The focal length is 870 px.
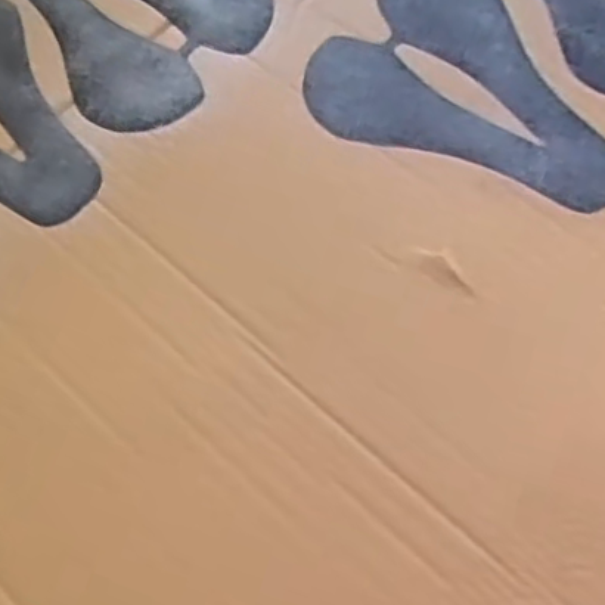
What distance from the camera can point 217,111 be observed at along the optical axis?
26.38 inches

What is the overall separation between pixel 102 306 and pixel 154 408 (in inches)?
3.27

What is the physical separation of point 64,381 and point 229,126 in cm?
23.2

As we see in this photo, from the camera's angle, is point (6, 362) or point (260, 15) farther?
point (260, 15)

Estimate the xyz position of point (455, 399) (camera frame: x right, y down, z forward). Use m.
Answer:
(0.100, 0.063, 0.593)

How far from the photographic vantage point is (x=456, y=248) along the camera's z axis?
2.056 ft

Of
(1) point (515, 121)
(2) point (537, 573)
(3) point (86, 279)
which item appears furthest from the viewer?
(1) point (515, 121)

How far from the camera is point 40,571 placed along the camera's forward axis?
52.0 cm

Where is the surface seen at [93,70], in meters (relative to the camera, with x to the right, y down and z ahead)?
(-0.166, -0.185, 0.673)

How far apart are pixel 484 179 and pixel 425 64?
0.358ft

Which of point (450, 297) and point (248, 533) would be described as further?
point (450, 297)

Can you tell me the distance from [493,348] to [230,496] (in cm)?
20.3

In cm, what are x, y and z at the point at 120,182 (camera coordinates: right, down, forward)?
(-13.7, -9.0, 64.0)

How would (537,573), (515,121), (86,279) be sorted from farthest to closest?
1. (515,121)
2. (86,279)
3. (537,573)

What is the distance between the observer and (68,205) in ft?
2.05

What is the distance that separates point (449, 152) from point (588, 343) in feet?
0.56

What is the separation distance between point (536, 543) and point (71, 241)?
14.50 inches

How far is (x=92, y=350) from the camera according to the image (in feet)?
1.94

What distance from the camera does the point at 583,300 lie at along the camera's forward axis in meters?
0.62

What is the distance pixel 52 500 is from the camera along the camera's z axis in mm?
540

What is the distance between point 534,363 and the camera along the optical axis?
603 millimetres

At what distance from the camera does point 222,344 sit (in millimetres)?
600

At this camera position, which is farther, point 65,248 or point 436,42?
point 436,42
